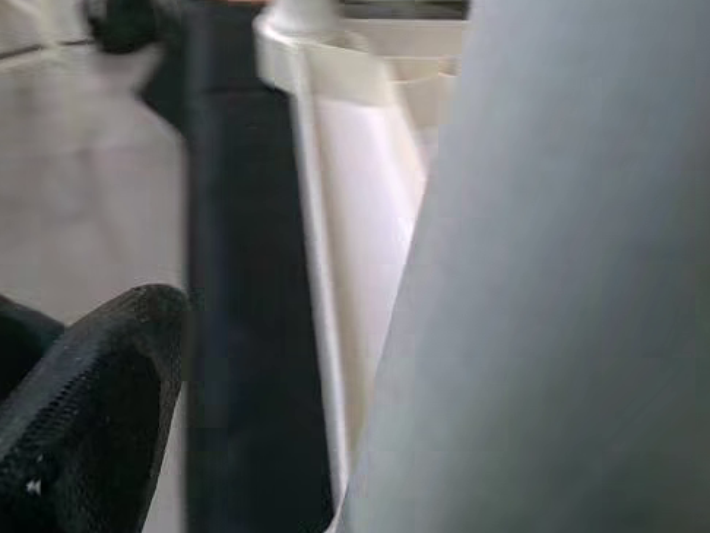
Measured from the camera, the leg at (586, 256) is 6 cm away.
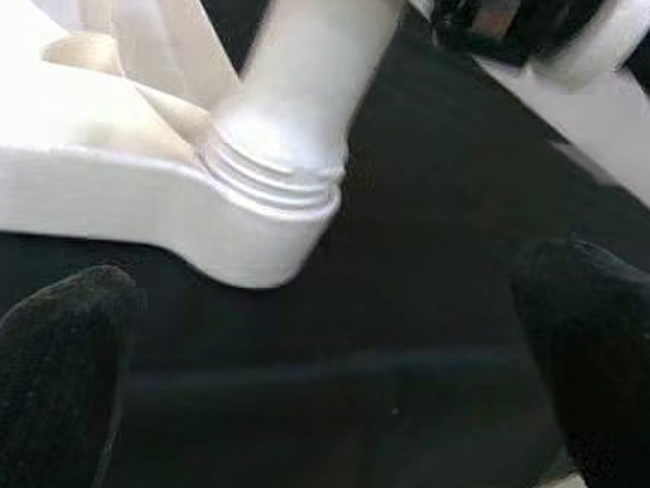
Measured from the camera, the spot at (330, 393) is 23 cm away.
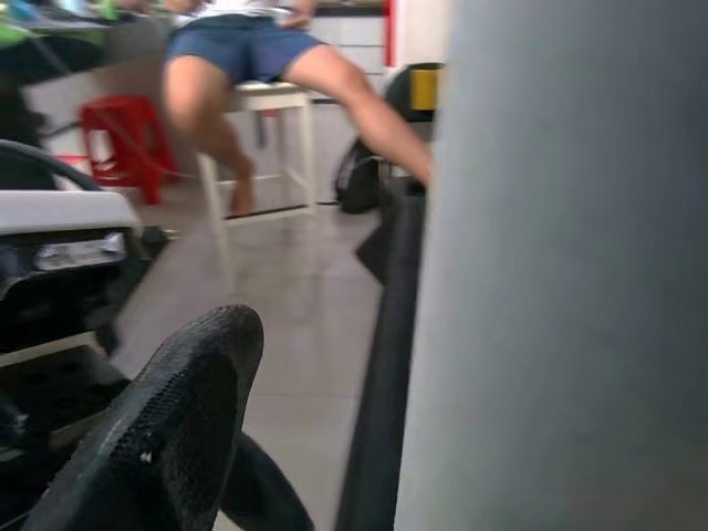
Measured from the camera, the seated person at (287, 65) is 100 cm away.
